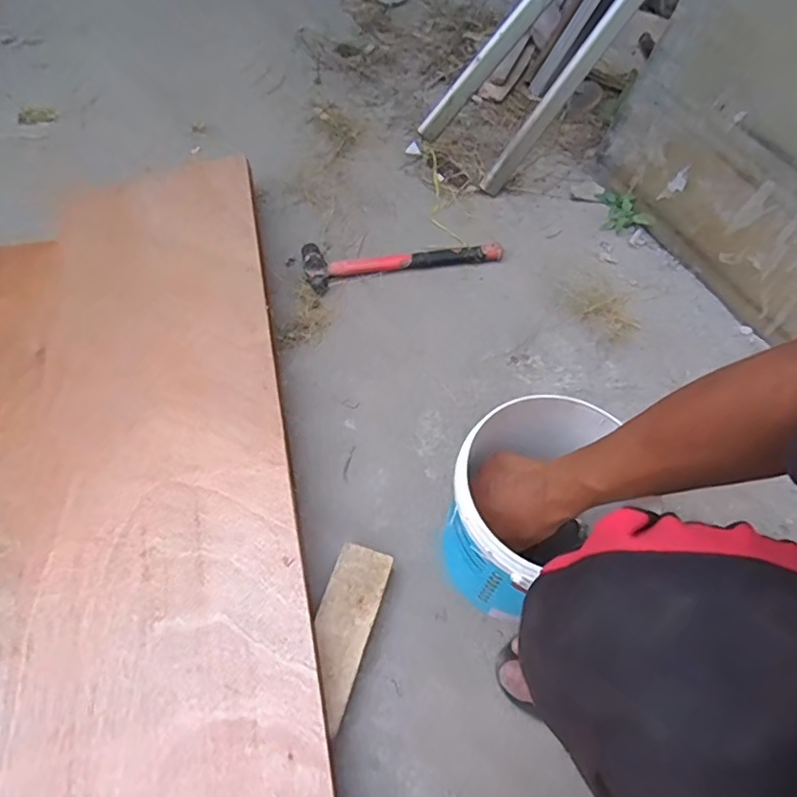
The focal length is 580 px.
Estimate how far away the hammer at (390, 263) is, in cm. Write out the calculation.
Edges: (301, 260), (501, 260)
Real size across the view ≈ 31.2 cm
Apparent size = 501 - 301 = 200 px
Depth = focal length × real size / apparent size = 580 × 31.2 / 200 = 90.5 cm
